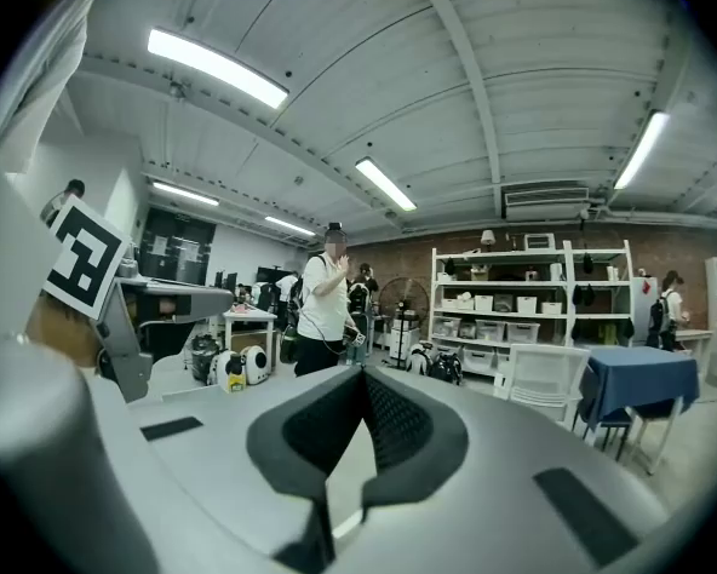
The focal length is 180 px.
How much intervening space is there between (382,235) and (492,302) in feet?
9.301

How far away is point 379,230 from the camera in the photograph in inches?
170.82

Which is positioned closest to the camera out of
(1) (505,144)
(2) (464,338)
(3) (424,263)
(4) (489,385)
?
(1) (505,144)

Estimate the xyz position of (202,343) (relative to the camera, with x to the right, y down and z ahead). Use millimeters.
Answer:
(-1692, 621, 1628)

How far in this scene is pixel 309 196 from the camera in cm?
319.2

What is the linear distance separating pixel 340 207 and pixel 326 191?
0.621 metres

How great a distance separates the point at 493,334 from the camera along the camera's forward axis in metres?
2.184

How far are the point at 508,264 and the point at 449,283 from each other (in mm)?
1026

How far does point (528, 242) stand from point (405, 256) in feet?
7.685

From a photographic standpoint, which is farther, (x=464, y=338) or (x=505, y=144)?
(x=464, y=338)

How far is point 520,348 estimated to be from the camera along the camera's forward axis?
2.622 ft

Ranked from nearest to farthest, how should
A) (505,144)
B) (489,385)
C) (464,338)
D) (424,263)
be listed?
(505,144)
(489,385)
(464,338)
(424,263)

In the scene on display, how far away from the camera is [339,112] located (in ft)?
4.596

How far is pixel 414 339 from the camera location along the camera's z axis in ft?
10.526

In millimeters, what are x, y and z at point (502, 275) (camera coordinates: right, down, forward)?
(2253, -167, 2421)

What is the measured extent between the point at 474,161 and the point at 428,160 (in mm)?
593

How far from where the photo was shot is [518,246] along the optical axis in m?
2.247

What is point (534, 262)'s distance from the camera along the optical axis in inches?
81.39

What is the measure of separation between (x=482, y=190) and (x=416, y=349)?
2.690 meters

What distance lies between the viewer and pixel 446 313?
2.919 metres

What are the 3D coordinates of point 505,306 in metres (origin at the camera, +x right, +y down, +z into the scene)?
(2.009, 0.290, 2.088)

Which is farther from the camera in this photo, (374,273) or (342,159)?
(374,273)

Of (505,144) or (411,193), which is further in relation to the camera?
(411,193)
